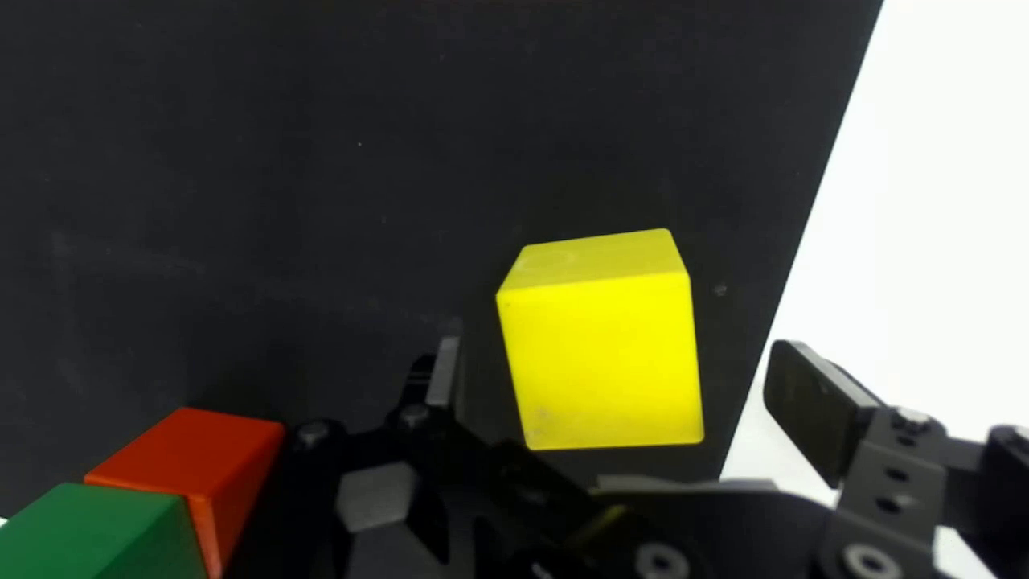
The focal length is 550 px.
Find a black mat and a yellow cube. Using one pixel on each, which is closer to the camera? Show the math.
Black mat: pixel (281, 161), depth ≈ 19.7 cm
Yellow cube: pixel (604, 355), depth ≈ 14.5 cm
Comparison: 14.5 < 19.7
Closer: yellow cube
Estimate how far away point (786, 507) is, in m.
0.085
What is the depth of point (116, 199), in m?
0.214
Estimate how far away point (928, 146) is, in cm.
16.1
